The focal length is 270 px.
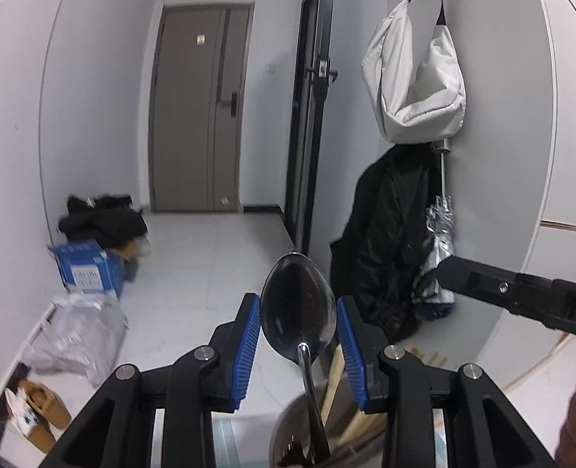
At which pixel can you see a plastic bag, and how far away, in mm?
(76,332), 656 mm

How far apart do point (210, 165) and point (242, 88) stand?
0.74 m

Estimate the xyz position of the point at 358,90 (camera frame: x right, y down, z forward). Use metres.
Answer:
(0.235, -0.490, 0.794)

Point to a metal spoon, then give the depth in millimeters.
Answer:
[297,311], 116 millimeters

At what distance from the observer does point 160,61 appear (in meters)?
1.81

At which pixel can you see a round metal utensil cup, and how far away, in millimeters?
(292, 423), 126 millimeters

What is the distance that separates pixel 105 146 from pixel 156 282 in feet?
3.22

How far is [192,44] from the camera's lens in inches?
71.35

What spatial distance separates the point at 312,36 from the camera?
61.70 inches

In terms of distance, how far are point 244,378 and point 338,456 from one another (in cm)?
10.8

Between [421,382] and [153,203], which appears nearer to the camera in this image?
[421,382]

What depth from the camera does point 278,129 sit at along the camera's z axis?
2235 millimetres

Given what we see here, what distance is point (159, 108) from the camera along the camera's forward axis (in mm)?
1984

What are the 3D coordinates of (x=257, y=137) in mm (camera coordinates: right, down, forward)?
(-271, -848, 2239)

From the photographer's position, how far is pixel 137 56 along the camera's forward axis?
62.62 inches

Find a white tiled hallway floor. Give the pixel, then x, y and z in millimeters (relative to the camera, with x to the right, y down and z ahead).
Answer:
(218, 245), at (-462, 77, 1742)

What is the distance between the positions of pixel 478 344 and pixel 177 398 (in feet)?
1.63

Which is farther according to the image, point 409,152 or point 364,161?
point 364,161

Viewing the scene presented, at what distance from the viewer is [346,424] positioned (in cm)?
14.8

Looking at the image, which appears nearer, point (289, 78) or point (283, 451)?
point (283, 451)

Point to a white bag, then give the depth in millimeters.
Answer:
(446, 78), 338 millimeters

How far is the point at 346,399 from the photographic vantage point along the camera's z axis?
0.491ft

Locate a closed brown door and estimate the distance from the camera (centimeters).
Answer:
(197, 116), 207.9 centimeters
